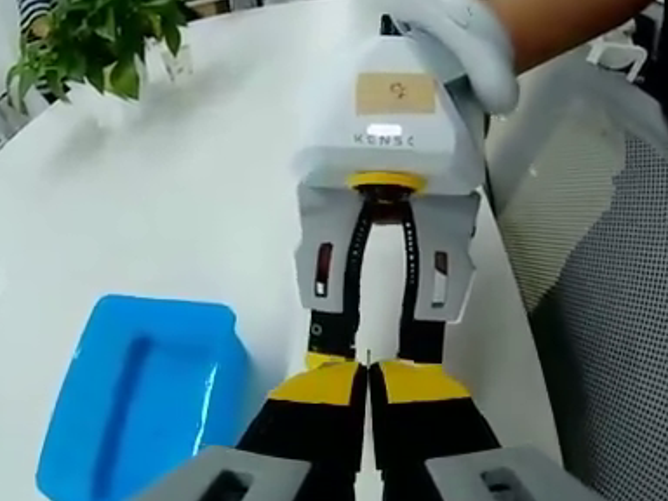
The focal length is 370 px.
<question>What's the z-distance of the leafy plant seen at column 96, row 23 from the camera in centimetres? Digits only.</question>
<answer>40.6</answer>
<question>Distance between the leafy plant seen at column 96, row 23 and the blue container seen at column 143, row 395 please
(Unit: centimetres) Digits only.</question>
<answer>53.4</answer>
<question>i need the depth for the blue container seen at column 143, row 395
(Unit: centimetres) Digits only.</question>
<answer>24.1</answer>
